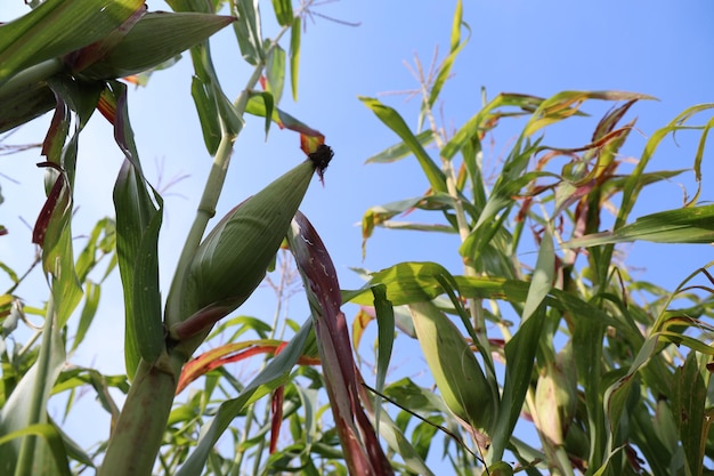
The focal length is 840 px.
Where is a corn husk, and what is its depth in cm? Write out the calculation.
Pixel: (240, 251)
Endpoints: (176, 338), (308, 160)
Apparent span = sqrt((308 - 176)**2 + (338 - 160)**2) = 222 px
Real span ~ 22.1 cm
Distance from the camera = focal length * real span / apparent span = 840 * 22.1 / 222 = 83.6 cm
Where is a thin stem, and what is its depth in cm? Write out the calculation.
Pixel: (211, 193)
Endpoints: (168, 325), (284, 26)
Apparent span = sqrt((284 - 168)**2 + (325 - 26)**2) = 321 px
Real span ~ 37.9 cm
Distance from the camera = focal length * real span / apparent span = 840 * 37.9 / 321 = 99.2 cm
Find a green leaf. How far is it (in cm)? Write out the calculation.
Pixel: (136, 244)
Endpoints: (122, 85), (147, 361)
Apparent span = sqrt((147 - 122)**2 + (361 - 85)**2) = 277 px
Real span ~ 29.9 cm
Distance from the camera = focal length * real span / apparent span = 840 * 29.9 / 277 = 90.7 cm
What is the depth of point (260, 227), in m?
0.845
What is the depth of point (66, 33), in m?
0.842
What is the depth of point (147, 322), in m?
0.796
